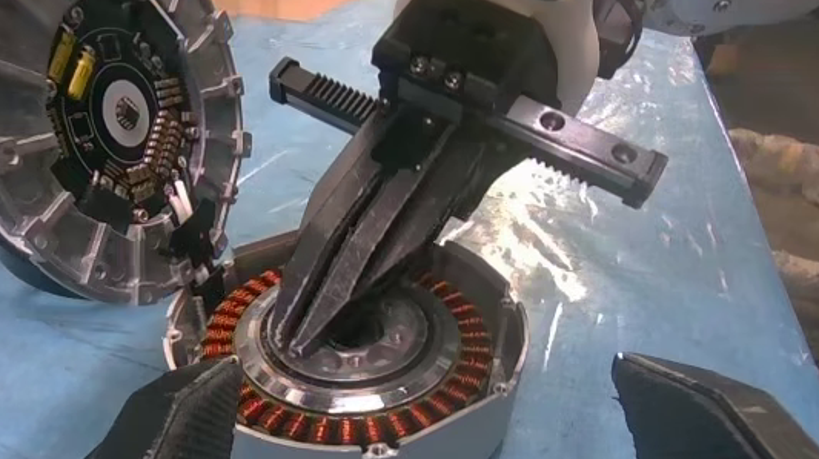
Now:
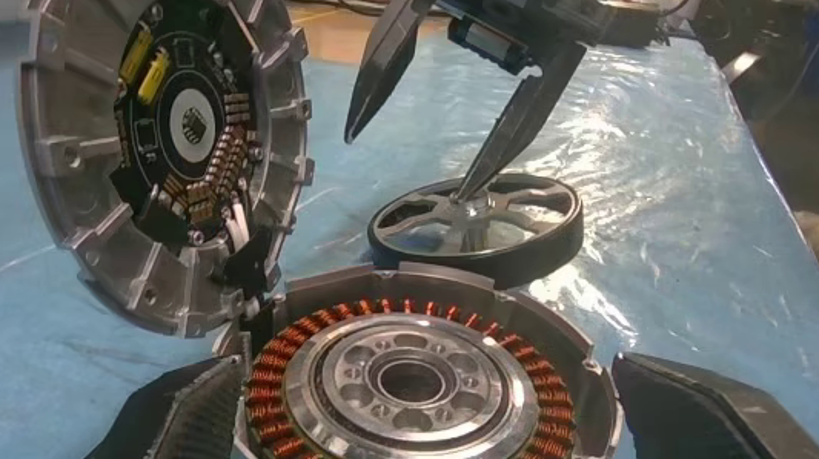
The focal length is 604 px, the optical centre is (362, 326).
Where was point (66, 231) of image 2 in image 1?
[14, 219]
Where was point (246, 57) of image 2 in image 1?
[172, 44]
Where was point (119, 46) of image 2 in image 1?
[43, 51]
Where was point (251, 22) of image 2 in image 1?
[172, 11]
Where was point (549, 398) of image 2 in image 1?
[470, 335]
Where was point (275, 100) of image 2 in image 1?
[206, 81]
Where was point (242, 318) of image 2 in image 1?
[192, 285]
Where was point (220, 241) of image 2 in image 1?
[164, 217]
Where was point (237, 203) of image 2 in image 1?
[178, 180]
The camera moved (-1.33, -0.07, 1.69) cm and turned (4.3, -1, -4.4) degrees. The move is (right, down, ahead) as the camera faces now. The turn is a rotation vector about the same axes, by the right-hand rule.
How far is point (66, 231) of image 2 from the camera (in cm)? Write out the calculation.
Match in image 1: (14, 219)
Lens distortion: small
Without the rotation = (14, 219) rotated by (-4.3, 1, 4.4) degrees = (39, 241)
Disparity in x = 39 - 66 = -27 px
Pixels from centre = 39 - 362 = -323 px
Depth = (focal length · move right - pixels from centre · move ahead) / disparity = (604 · (-1.33) - (-323) · 1.69) / (-27) = (-803.32 - (-545.87)) / (-27) = -257.45 / (-27) = 9.5 cm
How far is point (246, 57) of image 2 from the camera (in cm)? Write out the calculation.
Match in image 1: (172, 44)
Lens distortion: small
Without the rotation = (172, 44) rotated by (-4.3, 1, 4.4) degrees = (209, 86)
Disparity in x = 209 - 246 = -37 px
Pixels from centre = 209 - 362 = -153 px
Depth = (focal length · move right - pixels from centre · move ahead) / disparity = (604 · (-1.33) - (-153) · 1.69) / (-37) = (-803.32 - (-258.57)) / (-37) = -544.75 / (-37) = 14.7 cm
